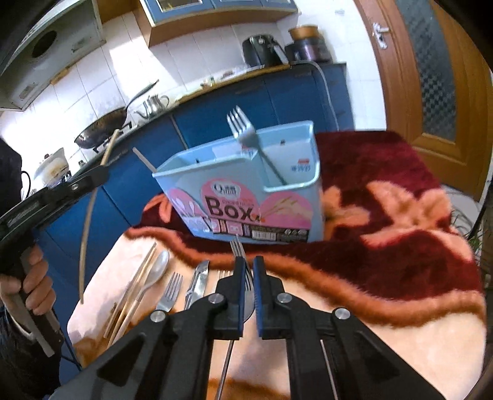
Q: In a mirrored copy of the camera image, which side of the fork located at 242,128 would the spoon located at 160,266 appear on: right or left?
A: right
Q: Someone named the side of the chopstick located at 144,267 that the fork located at 242,128 is on and got it right. Which side did they name, left or right?
A: right
